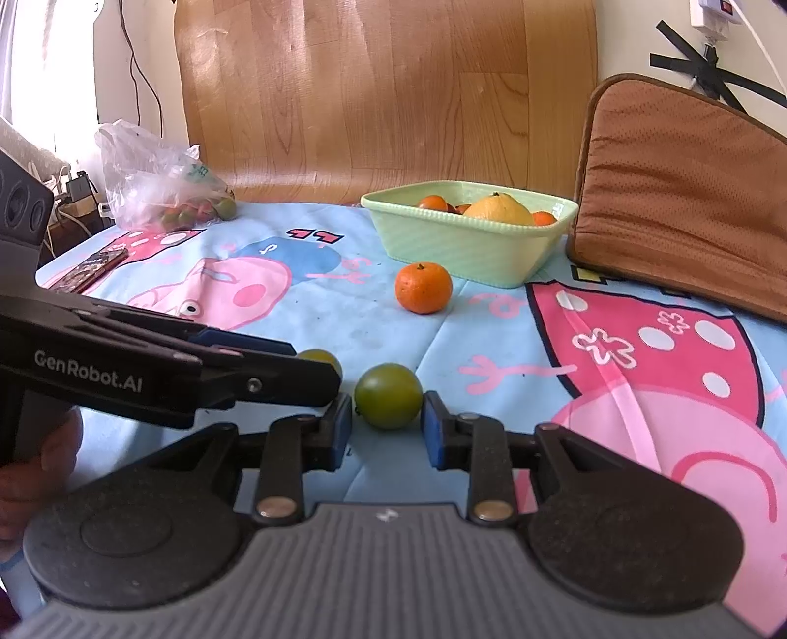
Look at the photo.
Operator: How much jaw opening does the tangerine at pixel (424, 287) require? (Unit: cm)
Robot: 3.7 cm wide.
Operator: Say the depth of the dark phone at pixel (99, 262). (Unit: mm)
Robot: Estimated at 372 mm.
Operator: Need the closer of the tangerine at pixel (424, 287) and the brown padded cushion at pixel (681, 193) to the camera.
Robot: The closer one is the tangerine.
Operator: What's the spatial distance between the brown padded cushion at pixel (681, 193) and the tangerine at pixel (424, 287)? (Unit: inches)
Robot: Around 15.5 in, point to point.
